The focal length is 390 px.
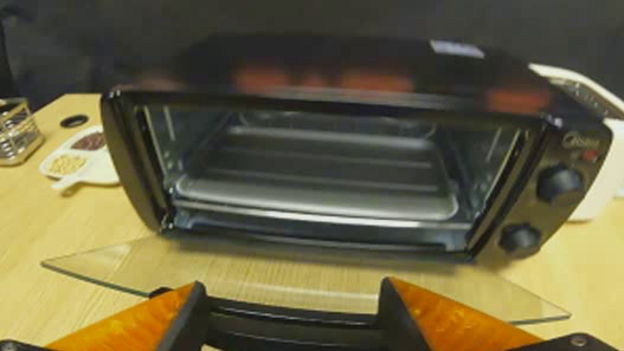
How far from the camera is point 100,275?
32.6cm

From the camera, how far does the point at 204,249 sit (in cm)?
36.7

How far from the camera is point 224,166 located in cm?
39.5

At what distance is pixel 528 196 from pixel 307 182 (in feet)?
0.67

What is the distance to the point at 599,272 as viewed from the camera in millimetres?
343

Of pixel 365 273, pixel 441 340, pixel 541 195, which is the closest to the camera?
pixel 441 340

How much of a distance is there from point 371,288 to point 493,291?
0.400ft

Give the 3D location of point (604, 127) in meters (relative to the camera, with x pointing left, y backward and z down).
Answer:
(-0.218, -0.227, -0.037)

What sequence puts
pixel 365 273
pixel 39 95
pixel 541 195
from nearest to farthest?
1. pixel 541 195
2. pixel 365 273
3. pixel 39 95

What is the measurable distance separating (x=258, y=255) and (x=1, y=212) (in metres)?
0.35

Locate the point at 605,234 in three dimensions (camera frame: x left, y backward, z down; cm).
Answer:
(-38.2, -39.4, 9.4)

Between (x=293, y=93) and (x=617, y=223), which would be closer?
(x=293, y=93)

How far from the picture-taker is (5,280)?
0.30 m

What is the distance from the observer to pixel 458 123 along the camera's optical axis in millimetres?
241

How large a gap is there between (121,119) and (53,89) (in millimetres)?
838

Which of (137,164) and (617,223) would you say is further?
(617,223)

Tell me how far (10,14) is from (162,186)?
3.116 ft

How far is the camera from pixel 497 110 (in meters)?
0.24

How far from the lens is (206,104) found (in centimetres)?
25.9

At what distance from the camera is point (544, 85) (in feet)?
0.99

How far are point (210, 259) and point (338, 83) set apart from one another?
8.80 inches

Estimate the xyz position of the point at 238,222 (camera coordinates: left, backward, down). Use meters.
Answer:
(0.065, -0.338, 0.049)

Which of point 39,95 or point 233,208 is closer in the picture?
point 233,208
